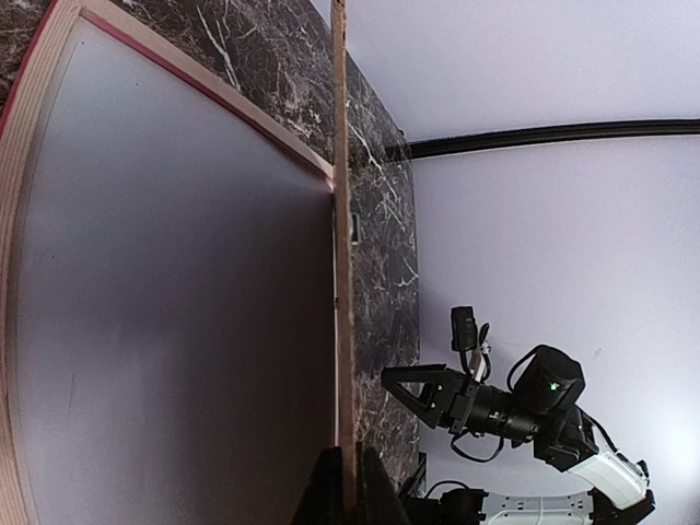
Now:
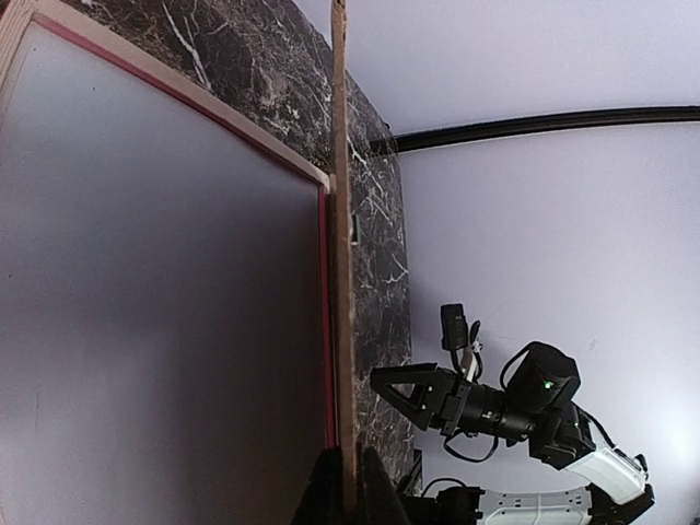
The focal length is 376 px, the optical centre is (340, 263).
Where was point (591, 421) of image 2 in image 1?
[594, 425]
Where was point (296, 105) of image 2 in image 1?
[318, 109]
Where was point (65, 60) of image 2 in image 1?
[108, 55]
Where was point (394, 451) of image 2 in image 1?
[400, 451]
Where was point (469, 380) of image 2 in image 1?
[478, 380]
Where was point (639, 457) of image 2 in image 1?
[640, 463]
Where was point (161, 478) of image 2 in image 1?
[185, 464]
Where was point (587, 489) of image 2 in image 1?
[589, 494]
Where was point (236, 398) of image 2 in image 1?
[258, 390]
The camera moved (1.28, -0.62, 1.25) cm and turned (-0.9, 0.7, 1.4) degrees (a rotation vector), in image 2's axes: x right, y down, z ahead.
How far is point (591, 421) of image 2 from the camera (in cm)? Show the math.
Match in image 1: (594, 425)
Lens distortion: too large to triangulate
Estimated depth ≈ 39.1 cm
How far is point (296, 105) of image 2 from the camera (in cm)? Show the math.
Match in image 1: (318, 109)
Lens distortion: too large to triangulate
Estimated depth ≈ 38.0 cm
